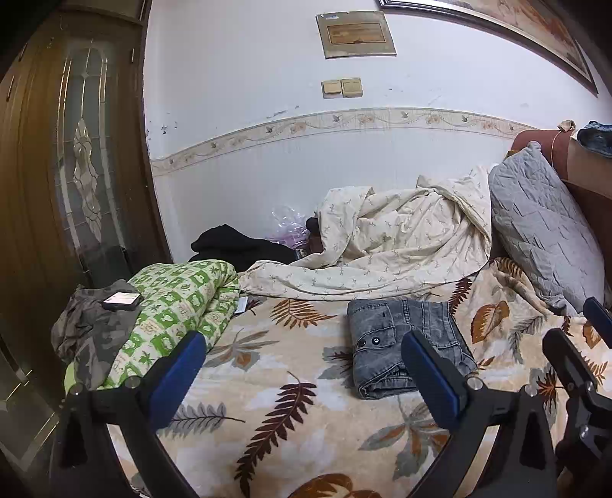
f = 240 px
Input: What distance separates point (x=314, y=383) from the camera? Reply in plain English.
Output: Along the camera's viewing axis, point (x=314, y=383) is 361 mm out.
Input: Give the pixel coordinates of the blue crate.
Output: This photo doesn't show any blue crate.
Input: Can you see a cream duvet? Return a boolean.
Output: true
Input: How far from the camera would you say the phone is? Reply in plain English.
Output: The estimated depth of the phone from the camera is 351 mm.
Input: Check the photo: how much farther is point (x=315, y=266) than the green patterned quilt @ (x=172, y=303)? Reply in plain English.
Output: The additional distance from the camera to point (x=315, y=266), beyond the green patterned quilt @ (x=172, y=303), is 287 mm.
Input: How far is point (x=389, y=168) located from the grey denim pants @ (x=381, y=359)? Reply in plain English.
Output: Between point (x=389, y=168) and the grey denim pants @ (x=381, y=359), the distance is 821 mm.
